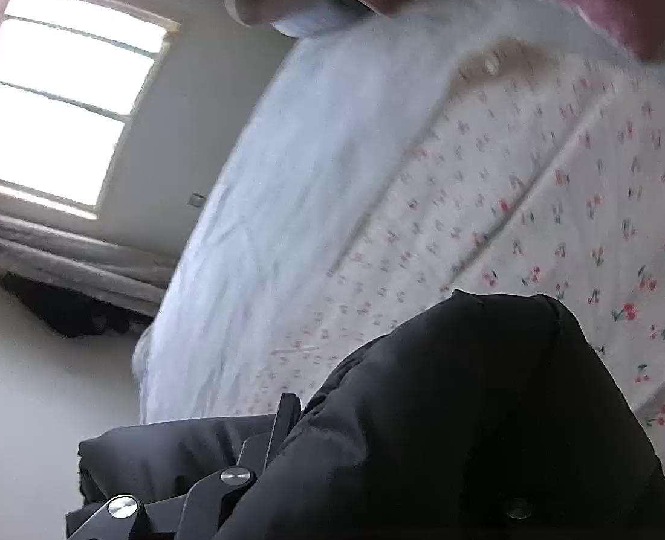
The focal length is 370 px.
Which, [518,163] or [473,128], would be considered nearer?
[518,163]

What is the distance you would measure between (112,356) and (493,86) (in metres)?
2.44

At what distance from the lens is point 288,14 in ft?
2.51

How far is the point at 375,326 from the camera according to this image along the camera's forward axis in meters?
0.42

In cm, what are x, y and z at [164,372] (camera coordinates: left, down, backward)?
(57.0, 33.9, -114.0)

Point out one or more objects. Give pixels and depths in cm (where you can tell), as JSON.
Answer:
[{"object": "cherry sheet", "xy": [626, 223], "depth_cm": 22.3}, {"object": "bright window", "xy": [51, 96]}]

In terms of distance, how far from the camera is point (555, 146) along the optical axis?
29.1 cm

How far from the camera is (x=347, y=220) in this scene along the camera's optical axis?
1.753 ft

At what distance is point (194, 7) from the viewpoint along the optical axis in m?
1.63

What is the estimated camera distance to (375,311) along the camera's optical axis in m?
0.42

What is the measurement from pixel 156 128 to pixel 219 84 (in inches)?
17.61

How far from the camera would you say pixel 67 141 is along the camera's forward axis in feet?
5.94

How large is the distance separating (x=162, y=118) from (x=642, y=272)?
2293 millimetres

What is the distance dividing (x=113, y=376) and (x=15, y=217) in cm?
127.1

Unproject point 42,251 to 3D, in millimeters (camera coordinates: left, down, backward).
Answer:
(1734, -166, -1743)

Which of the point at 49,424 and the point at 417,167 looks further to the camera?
the point at 49,424

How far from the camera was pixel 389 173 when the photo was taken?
489 millimetres

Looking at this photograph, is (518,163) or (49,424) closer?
(518,163)
